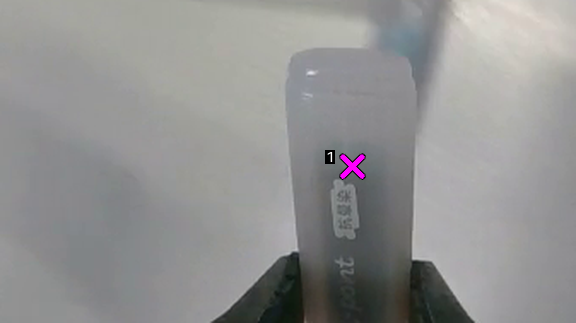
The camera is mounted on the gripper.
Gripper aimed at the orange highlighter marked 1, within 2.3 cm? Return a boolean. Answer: false
